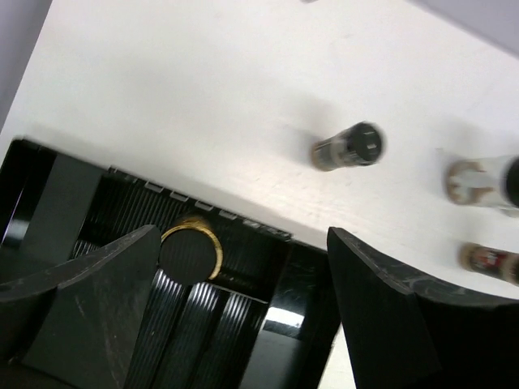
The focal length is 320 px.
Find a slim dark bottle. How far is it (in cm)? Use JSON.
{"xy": [349, 147], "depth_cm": 30.4}
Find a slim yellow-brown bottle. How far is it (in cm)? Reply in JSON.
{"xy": [188, 253], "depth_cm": 20.7}
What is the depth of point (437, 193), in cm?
43.3
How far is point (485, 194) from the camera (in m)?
0.376
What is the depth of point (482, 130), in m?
0.442
